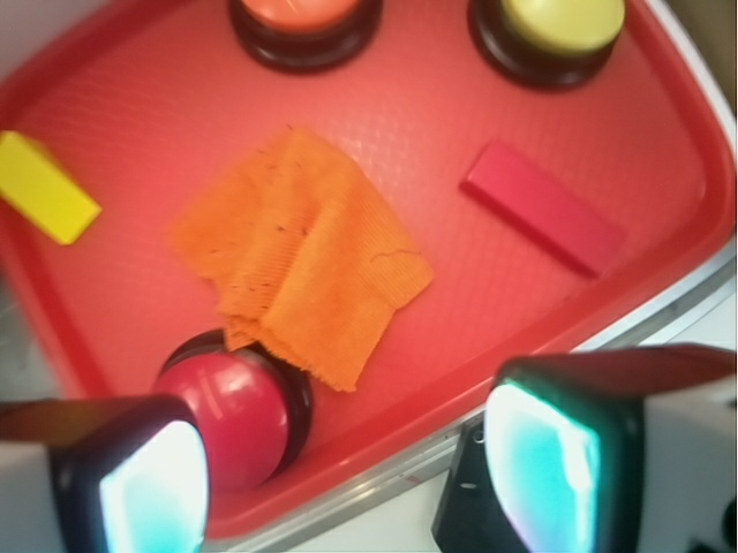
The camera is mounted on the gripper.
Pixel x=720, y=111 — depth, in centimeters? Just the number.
20.9
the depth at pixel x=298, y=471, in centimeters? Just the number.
21.0
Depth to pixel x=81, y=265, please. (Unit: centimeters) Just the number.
21.5
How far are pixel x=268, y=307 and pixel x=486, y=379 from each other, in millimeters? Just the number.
124
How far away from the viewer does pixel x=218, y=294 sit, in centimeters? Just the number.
21.3
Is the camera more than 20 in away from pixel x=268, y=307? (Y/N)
N
